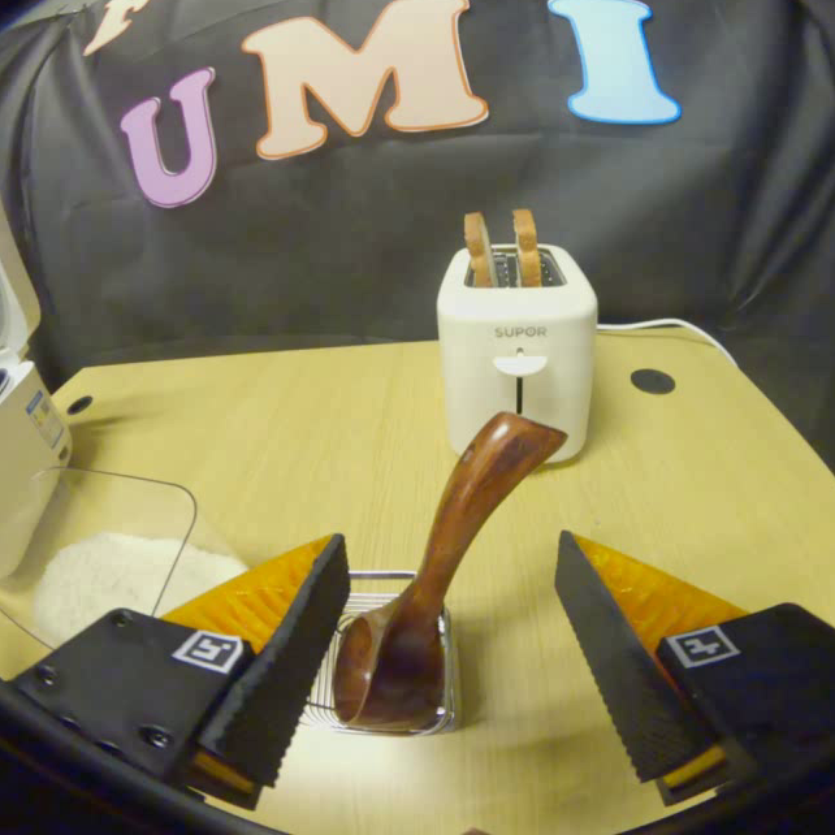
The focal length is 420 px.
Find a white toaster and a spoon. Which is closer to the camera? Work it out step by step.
White toaster: at (515, 332), depth ≈ 28.4 cm
Spoon: at (388, 663), depth ≈ 11.6 cm
Depths: 11.6 < 28.4
Answer: spoon
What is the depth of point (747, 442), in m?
0.346
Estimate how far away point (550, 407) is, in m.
0.316
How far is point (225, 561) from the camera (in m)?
0.242
